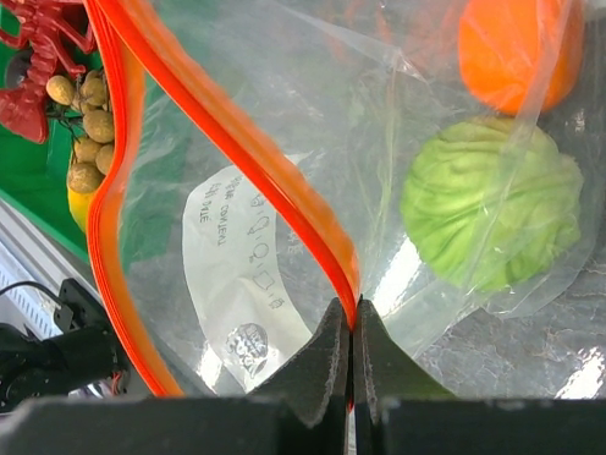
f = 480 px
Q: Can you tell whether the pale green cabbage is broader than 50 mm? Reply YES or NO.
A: YES.
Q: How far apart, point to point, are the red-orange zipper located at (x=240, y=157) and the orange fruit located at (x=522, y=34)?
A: About 171 mm.
